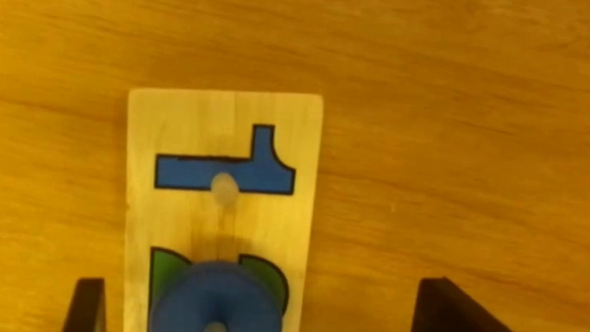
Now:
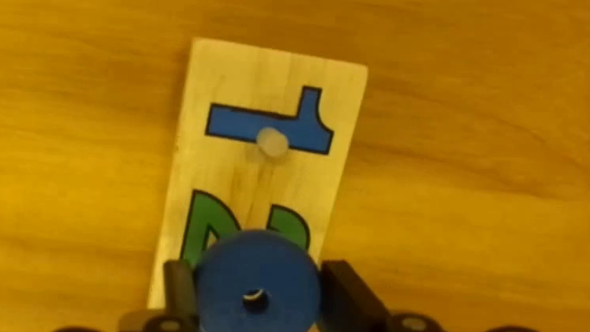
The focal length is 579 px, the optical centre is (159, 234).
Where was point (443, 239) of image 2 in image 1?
out of view
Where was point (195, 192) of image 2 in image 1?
moved
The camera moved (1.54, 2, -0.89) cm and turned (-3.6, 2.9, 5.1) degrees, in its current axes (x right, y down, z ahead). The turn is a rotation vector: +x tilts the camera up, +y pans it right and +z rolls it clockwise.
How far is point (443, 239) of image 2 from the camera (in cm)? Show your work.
Same point in image 1: out of view, so can't triangulate
Estimated depth ≈ 20.0 cm
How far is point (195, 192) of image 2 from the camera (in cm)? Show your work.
Same point in image 1: it moved, so can't triangulate
Estimated depth ≈ 19.0 cm
